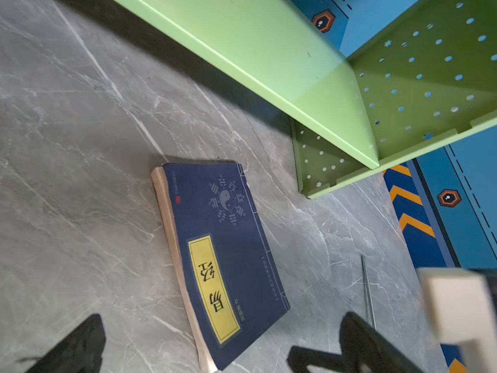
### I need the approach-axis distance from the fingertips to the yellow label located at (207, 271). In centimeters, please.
12.2

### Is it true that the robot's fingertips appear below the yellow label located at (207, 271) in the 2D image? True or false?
true

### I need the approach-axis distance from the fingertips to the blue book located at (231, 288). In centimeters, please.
12.2

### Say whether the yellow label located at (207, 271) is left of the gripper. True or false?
true

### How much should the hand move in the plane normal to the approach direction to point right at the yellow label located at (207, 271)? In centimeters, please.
1.4 to the left / 9.1 down

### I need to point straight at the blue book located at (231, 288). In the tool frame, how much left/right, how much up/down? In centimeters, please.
1.0 to the right / 11.3 down

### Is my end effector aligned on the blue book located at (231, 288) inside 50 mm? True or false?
false

